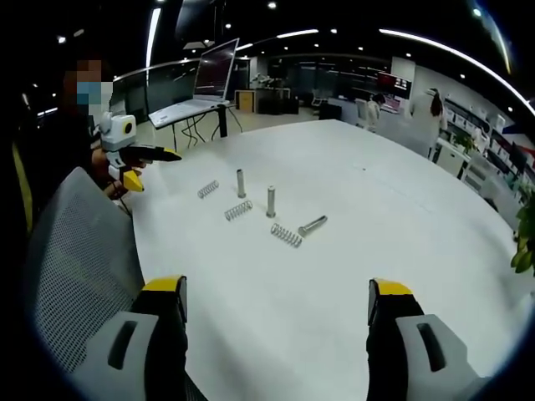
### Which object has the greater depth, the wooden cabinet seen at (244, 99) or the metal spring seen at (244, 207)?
The wooden cabinet

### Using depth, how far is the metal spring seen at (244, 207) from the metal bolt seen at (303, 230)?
Approximately 4.8 inches

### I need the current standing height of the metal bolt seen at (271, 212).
Approximately 2.2 inches

